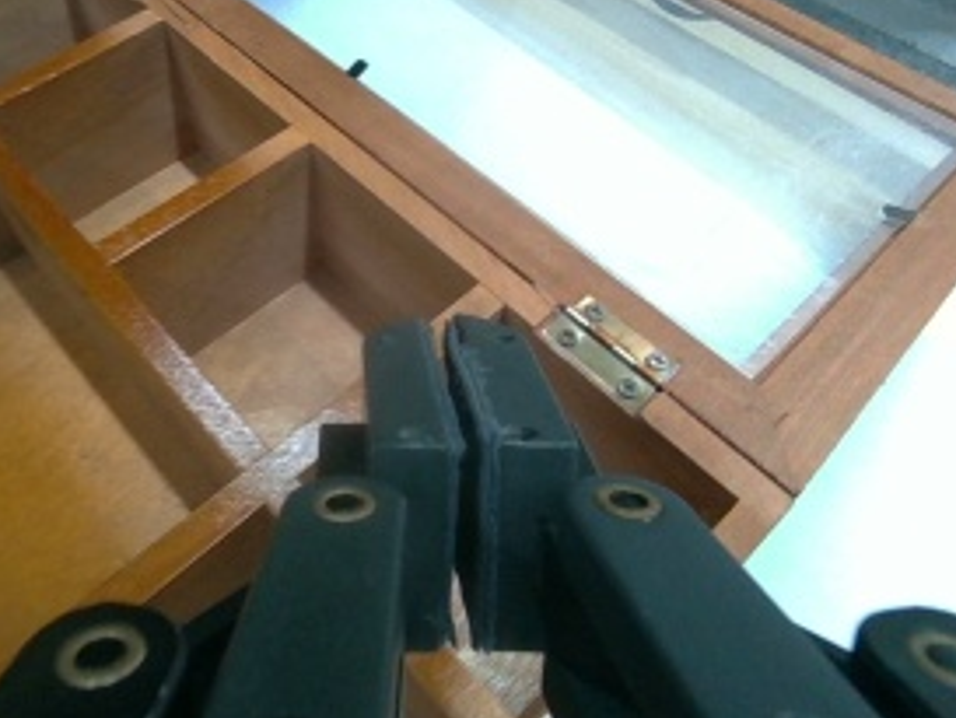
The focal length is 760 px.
**The brass hinge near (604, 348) doesn't move. Which way, right or left, does the wooden box near (40, 222) need to travel in the image to reach it? Format: JSON**
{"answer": "right"}

**Answer down or up: on screen, which way is the brass hinge from the wooden box near (40, 222)? Format: JSON**
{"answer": "down"}

